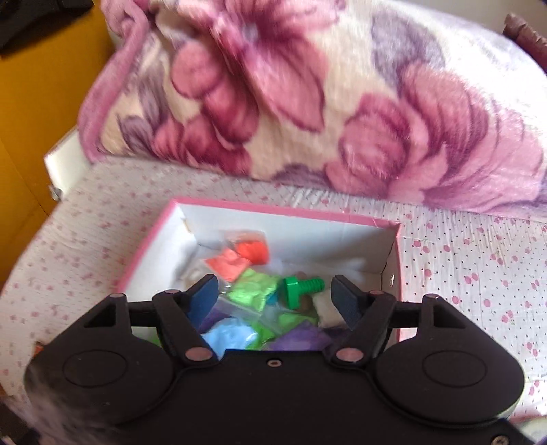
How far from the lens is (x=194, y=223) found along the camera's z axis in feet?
1.144

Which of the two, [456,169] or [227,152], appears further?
[227,152]

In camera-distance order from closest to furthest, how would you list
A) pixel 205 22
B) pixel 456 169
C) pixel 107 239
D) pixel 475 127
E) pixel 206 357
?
1. pixel 206 357
2. pixel 475 127
3. pixel 456 169
4. pixel 205 22
5. pixel 107 239

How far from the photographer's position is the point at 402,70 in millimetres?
288

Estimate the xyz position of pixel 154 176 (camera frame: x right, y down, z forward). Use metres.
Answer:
(-0.295, -0.113, 0.568)

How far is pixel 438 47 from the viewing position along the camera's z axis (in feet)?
0.887

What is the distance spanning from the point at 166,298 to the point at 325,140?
33.3cm

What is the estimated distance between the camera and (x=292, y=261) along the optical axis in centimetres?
35.1

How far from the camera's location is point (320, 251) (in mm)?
320

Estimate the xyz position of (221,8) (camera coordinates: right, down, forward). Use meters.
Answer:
(-0.102, -0.407, 0.346)

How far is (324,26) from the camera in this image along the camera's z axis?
310 mm

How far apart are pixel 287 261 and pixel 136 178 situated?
46.4 cm

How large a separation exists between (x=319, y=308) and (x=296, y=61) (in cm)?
35.0

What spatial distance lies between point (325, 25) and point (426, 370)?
1.446 ft

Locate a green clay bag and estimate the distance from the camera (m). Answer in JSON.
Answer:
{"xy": [253, 293], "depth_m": 0.285}

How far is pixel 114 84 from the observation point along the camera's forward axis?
1.666 ft

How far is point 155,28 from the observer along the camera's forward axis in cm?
47.7

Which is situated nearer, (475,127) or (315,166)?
(475,127)
